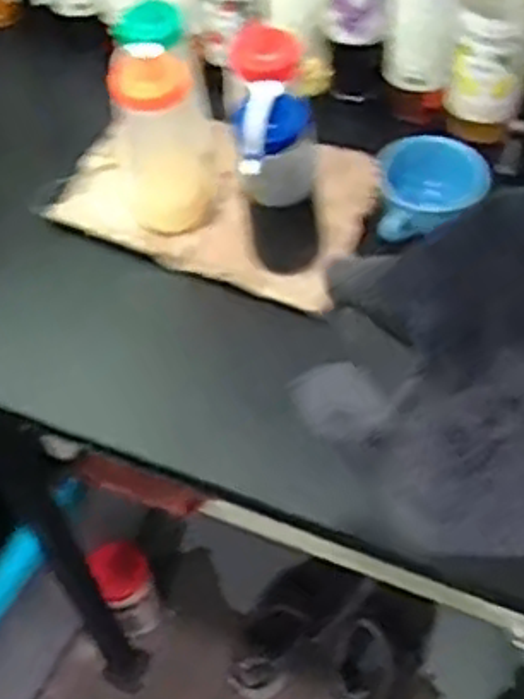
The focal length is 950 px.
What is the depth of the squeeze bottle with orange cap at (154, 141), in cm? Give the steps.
Edges: (149, 54), (179, 234)
Physical size ≈ 16.9 cm
Size in pixels = √((179 − 149)² + (234 − 54)²) = 182 px
Depth = focal length × physical size / size in pixels = 950 × 16.9 / 182 = 88.2 cm
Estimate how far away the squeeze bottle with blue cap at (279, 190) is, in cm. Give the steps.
Edges: (273, 82), (276, 273)
Physical size ≈ 16.5 cm
Size in pixels = √((276 − 273)² + (273 − 82)²) = 191 px
Depth = focal length × physical size / size in pixels = 950 × 16.5 / 191 = 82.1 cm
